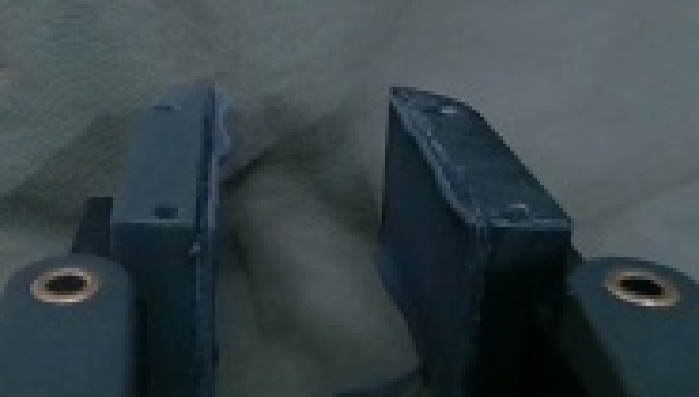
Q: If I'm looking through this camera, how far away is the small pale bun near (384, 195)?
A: Not in frame.
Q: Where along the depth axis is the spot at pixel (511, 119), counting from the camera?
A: 12 cm.
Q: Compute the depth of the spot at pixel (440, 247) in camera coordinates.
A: 8 cm.
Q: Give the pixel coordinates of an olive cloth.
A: (300, 285)
